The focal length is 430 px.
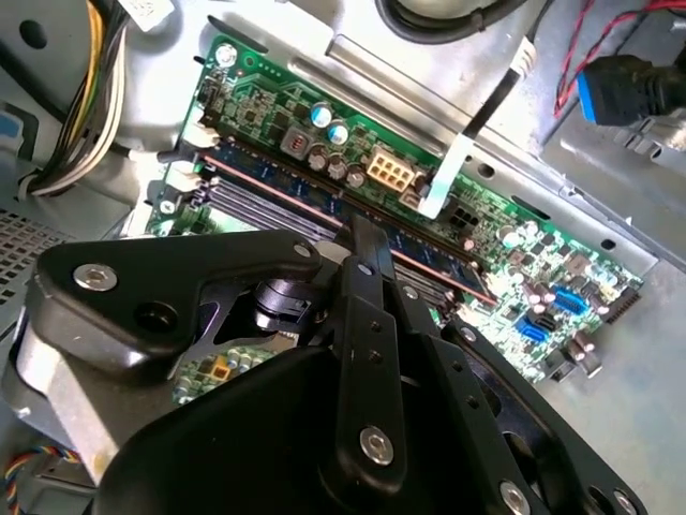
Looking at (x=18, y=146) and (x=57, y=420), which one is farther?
(x=18, y=146)

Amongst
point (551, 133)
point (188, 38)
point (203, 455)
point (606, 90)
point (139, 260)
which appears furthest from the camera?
point (551, 133)

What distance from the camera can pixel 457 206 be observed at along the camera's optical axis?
18.8 cm

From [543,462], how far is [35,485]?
9.48 inches

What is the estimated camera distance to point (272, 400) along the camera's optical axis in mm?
71

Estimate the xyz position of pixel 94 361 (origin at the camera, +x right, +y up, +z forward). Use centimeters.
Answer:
(-3.8, -1.6, 6.5)

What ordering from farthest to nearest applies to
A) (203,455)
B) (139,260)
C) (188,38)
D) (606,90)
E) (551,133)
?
(551,133), (188,38), (606,90), (139,260), (203,455)

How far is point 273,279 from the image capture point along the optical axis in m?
0.104

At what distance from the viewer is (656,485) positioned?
189mm

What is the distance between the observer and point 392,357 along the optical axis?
0.084 metres

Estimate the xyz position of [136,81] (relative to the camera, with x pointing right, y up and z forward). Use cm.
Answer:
(-8.7, 7.4, 17.8)

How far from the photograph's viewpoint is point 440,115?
19.3 centimetres

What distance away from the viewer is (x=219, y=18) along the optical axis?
0.167m

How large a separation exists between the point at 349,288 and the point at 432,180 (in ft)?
0.291

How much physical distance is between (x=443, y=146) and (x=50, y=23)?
0.555ft

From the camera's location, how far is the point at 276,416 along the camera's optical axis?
0.068 metres

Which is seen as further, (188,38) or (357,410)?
(188,38)

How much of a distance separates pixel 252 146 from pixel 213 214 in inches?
1.58

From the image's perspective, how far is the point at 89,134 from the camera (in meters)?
0.174

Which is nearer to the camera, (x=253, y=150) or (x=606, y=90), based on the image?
(x=606, y=90)

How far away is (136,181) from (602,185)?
0.199 meters

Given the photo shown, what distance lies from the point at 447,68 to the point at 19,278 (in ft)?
0.604

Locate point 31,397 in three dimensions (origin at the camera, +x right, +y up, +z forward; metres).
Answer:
(-0.052, -0.024, 0.070)
